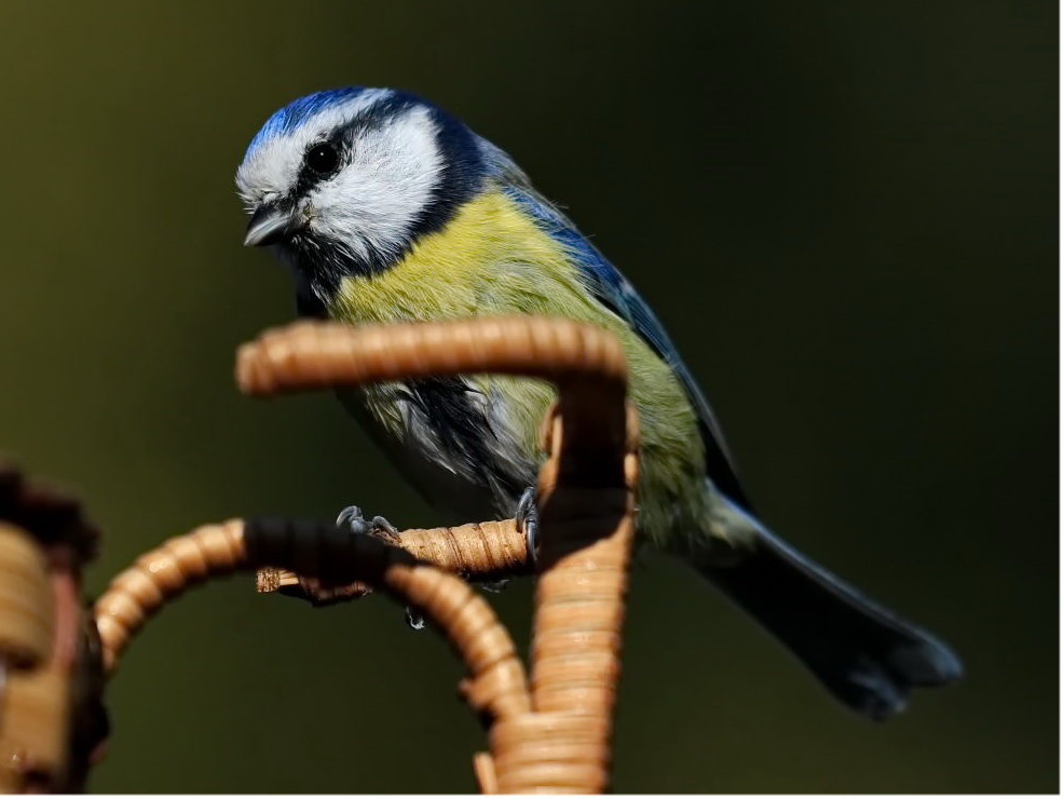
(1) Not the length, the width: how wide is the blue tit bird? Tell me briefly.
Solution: Something like 36 millimetres.
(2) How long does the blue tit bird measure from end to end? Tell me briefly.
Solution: 106 millimetres, roughly.
